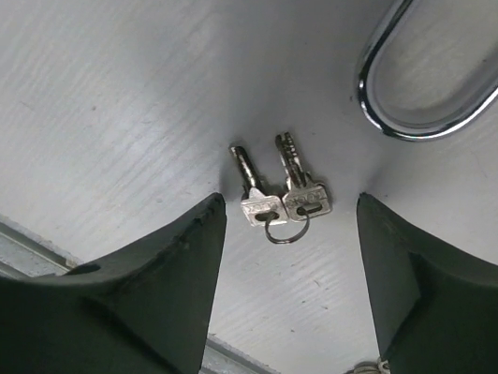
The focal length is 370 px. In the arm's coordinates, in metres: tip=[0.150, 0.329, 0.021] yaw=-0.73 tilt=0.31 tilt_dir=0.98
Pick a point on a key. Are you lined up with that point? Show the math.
Key: at (259, 206)
Spot straight below the gripper: (291, 200)
Error right in the image ≈ -0.014 m
Error up in the image ≈ -0.004 m
Image right, in the arm's axes = (cos(yaw), sin(yaw)) = (cos(-0.73), sin(-0.73)) = (0.745, -0.667)
Image up, in the arm's axes = (-sin(yaw), cos(yaw)) = (0.667, 0.745)
Move = error right × image right + error up × image up = -0.014 × (0.745, -0.667) + (-0.004) × (0.667, 0.745) = (-0.013, 0.006) m
Target = tip + move = (0.150, 0.329) + (-0.013, 0.006) = (0.137, 0.335) m
Length of the move = √((-0.013)² + 0.006²) = 0.014 m
Lined up (within 0.02 m)? 0.014 < 0.02, so yes
